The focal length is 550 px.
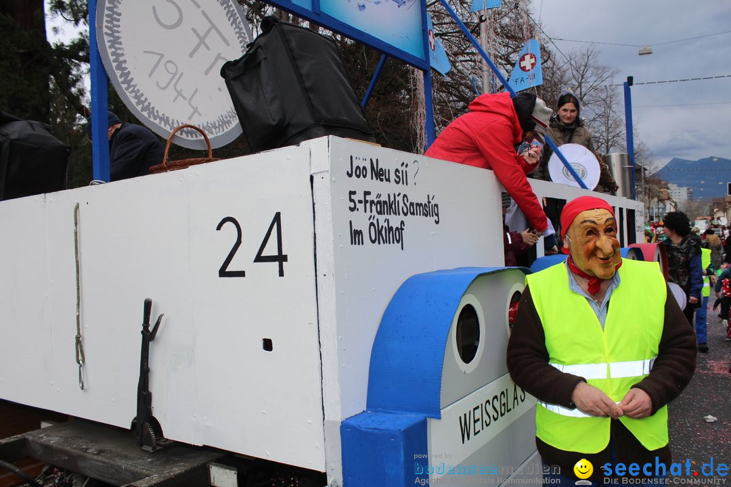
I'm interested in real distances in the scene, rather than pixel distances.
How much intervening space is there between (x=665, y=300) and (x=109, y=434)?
2416 mm

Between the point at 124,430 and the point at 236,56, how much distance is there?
8.30 ft

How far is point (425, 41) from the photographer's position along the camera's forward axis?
433 cm

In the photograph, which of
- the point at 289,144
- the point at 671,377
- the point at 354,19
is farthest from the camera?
the point at 354,19

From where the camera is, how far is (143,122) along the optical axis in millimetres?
3068

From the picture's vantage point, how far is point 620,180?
24.3 ft

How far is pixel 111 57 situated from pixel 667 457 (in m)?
3.07

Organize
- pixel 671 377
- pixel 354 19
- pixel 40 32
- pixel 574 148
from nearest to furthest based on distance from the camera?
1. pixel 671 377
2. pixel 354 19
3. pixel 574 148
4. pixel 40 32

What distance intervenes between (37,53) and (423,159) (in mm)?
8744

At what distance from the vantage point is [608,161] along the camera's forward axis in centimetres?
755

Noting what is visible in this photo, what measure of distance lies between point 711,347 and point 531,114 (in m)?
7.15

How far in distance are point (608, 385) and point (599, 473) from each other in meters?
0.33

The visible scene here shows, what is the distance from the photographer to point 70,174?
10.1 metres

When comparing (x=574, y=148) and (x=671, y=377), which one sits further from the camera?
(x=574, y=148)

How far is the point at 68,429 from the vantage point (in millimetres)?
2574

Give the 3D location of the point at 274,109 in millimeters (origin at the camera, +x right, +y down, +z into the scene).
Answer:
(-395, -583, 2373)

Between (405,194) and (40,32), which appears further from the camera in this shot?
(40,32)

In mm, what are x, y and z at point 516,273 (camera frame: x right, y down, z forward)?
(677, 135, 2447)

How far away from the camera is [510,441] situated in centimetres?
235

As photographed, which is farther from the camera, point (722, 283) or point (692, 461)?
point (722, 283)

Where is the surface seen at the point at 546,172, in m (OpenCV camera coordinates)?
(1.84, -0.73, 5.57)

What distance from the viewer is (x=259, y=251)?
6.18ft

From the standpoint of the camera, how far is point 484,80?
464 inches
